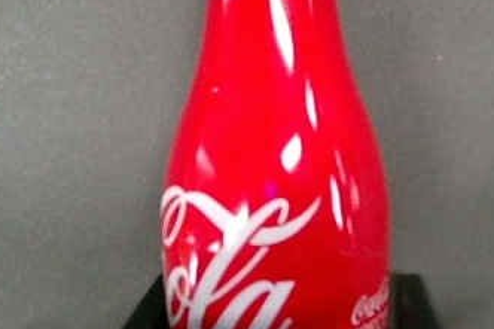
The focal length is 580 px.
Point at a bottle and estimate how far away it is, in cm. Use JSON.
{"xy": [274, 206], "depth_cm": 10.9}
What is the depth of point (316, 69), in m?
0.12
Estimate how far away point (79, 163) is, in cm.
15.4
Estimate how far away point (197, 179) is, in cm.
11.3
